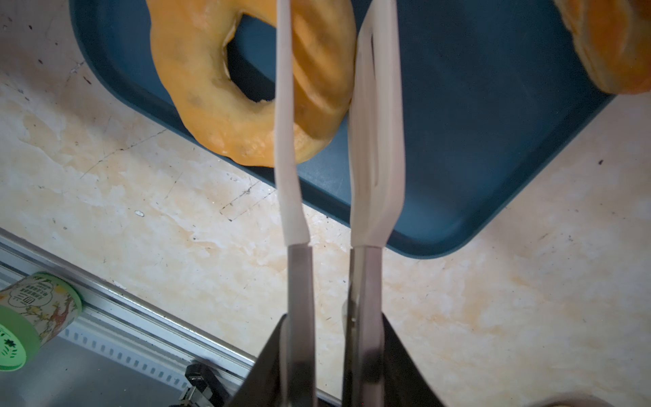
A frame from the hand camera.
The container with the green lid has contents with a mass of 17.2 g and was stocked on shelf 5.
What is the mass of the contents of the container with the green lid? 17.2 g
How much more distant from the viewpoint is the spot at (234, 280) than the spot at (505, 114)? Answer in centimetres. The spot at (234, 280) sits deeper in the scene than the spot at (505, 114), by 8.7 cm.
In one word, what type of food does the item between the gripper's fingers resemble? Bread
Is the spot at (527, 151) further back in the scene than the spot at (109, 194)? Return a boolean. false
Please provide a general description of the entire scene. A gripper with two pale fingers is positioned over a dark blue-teal tray on a beige, stone-patterned surface. A golden-brown, ring-shaped item resembling bread lies on the tray between and beside the fingers, and another golden-brown item is partly visible at the upper right. A metal rail and a patterned container with a green lid appear at the lower left.
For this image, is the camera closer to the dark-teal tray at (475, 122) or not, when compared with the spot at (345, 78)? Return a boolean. false
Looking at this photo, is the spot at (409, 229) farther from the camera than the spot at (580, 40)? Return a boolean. true
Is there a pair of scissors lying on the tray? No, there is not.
